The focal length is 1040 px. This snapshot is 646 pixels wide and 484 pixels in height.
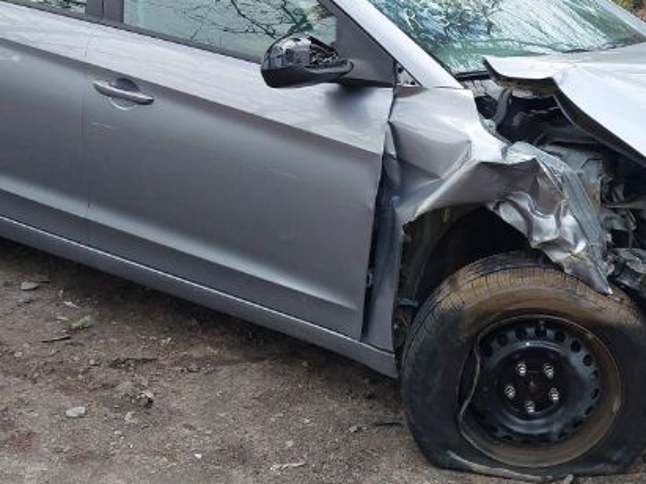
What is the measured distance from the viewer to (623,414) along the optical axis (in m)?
3.06

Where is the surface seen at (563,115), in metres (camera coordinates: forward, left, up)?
(3.21, -0.76, 0.40)

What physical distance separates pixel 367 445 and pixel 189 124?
1220 millimetres

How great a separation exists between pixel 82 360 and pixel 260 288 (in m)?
0.83

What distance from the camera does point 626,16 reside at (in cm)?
435

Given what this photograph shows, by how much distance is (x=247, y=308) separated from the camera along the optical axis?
3604 millimetres

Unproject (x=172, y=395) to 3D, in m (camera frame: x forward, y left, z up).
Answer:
(3.68, 0.52, -0.53)

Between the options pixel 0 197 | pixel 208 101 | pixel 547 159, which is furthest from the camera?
pixel 0 197

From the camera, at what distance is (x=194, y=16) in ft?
12.0

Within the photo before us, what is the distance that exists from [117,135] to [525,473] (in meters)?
1.82

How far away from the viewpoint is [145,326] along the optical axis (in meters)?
4.20

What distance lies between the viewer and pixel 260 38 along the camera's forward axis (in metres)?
3.49

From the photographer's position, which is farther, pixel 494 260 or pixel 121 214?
pixel 121 214

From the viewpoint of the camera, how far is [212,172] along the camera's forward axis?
352cm

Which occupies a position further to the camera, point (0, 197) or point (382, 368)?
point (0, 197)

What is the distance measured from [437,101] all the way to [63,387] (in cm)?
168

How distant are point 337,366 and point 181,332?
674 millimetres

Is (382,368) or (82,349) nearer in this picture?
(382,368)

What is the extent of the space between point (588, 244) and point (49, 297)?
2.43 m

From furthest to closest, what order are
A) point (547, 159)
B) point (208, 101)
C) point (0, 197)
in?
point (0, 197)
point (208, 101)
point (547, 159)

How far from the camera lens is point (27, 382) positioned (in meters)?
3.76

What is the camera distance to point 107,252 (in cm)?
394

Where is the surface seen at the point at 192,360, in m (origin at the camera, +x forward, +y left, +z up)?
(3.93, 0.48, -0.44)
